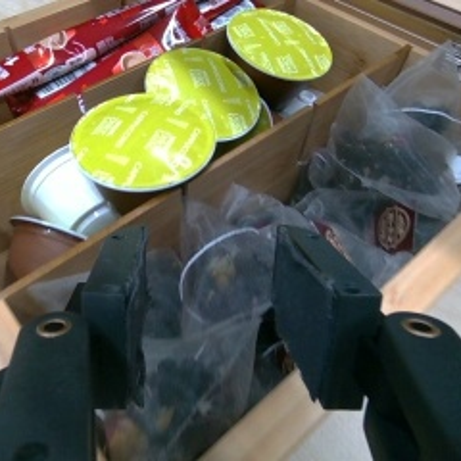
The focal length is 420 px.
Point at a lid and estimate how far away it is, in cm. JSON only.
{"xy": [143, 139], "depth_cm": 14.9}
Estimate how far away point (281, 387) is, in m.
0.104
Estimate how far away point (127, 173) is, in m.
0.140
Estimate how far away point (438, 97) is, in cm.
17.5
